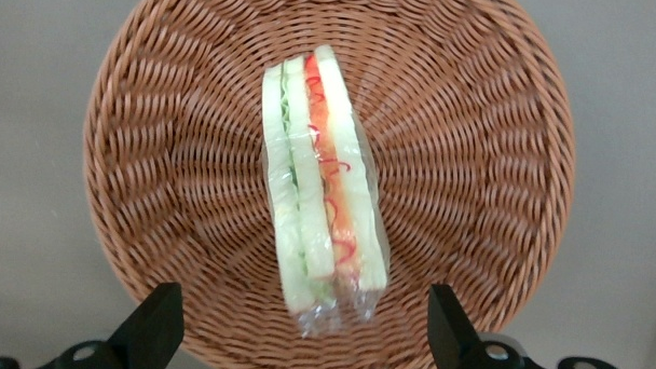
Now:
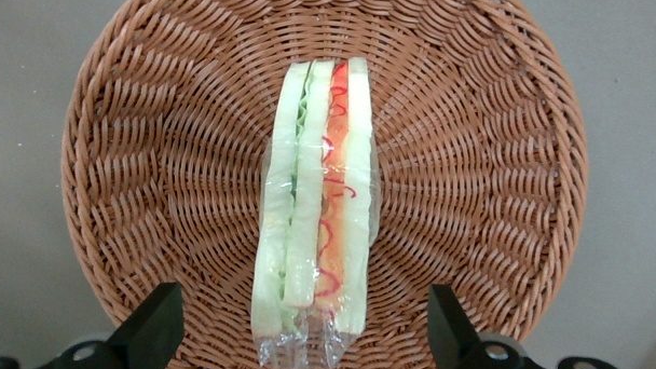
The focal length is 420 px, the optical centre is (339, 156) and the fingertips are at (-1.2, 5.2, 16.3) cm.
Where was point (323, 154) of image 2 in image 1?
[312, 140]
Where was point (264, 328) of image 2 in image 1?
[299, 304]
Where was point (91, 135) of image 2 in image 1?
[107, 147]
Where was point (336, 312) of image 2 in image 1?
[357, 274]
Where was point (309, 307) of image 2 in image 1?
[331, 275]
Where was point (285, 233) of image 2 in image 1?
[295, 218]
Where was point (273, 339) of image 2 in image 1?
[309, 312]
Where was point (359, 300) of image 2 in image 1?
[376, 257]
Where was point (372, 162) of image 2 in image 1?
[359, 135]
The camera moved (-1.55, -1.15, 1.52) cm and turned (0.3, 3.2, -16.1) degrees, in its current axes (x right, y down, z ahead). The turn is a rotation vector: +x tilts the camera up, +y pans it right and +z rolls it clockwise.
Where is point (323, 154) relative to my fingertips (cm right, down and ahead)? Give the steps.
Same point in image 1: (312, 140)
Lens distortion: small
With the camera's turn undone = (312, 140) rotated by (-0.3, -3.2, 16.1) degrees = (294, 132)
Disparity in x = 294 − 323 = -29 px
Pixels from centre = 294 − 339 = -45 px
Depth = (focal length × move right − pixels from centre × move ahead) / disparity = (420 × (-1.55) − (-45) × 1.52) / (-29) = (-651 − (-68.4)) / (-29) = -582.6 / (-29) = 20.1 cm
Right of the camera = (x − centre x) × depth / focal length = (323 − 339) × 20.1 / 420 = -0.8 cm
Down from the camera = (y − centre y) × depth / focal length = (154 − 156) × 20.1 / 420 = -0.1 cm
Offset = (right, down, depth) − fingertips = (-0.8, -0.1, 20.1) − (-1.2, 5.2, 16.3) = (0.4, -5.3, 3.8) cm
Would closing now pinch that exact spot? no
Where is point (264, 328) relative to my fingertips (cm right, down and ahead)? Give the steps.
Same point in image 1: (299, 304)
Lens distortion: small
With the camera's turn undone = (299, 304) rotated by (-0.3, -3.2, 16.1) degrees = (235, 287)
Disparity in y = 287 − 328 = -41 px
Pixels from centre = 287 − 156 = 131 px
Depth = (focal length × move down − pixels from centre × move ahead) / disparity = (420 × (-1.15) − 131 × 1.52) / (-41) = (-483 − 199.12) / (-41) = -682.12 / (-41) = 16.6 cm
Right of the camera = (x − centre x) × depth / focal length = (264 − 339) × 16.6 / 420 = -3.0 cm
Down from the camera = (y − centre y) × depth / focal length = (328 − 156) × 16.6 / 420 = 6.8 cm
Offset = (right, down, depth) − fingertips = (-3.0, 6.8, 16.6) − (-1.2, 5.2, 16.3) = (-1.8, 1.6, 0.3) cm
Would closing now pinch that exact spot? maybe
